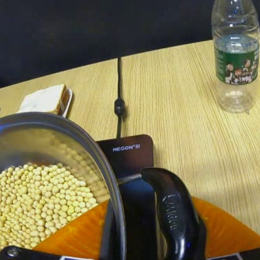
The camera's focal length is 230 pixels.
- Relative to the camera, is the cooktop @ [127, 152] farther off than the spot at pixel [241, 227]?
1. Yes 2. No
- 1
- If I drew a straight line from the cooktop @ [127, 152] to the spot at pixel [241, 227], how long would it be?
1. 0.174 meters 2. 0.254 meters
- 1
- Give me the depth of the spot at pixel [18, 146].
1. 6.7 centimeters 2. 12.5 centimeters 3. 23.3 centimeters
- 3
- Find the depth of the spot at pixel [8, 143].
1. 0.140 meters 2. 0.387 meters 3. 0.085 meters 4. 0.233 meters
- 4
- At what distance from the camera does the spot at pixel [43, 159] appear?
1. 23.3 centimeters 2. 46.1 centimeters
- 1
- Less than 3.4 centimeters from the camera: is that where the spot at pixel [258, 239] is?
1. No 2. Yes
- 1
